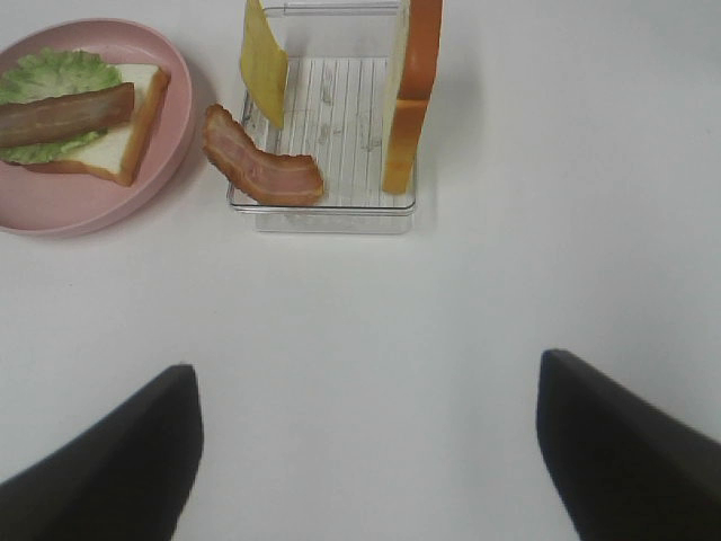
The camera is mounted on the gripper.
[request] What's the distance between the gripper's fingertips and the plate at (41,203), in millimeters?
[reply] The plate at (41,203) is located 424 mm from the end effector's fingertips.
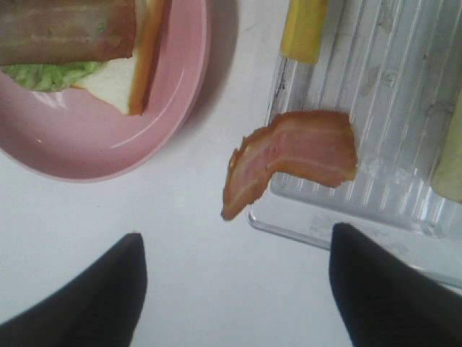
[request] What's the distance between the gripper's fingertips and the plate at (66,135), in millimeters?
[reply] The plate at (66,135) is located 218 mm from the end effector's fingertips.
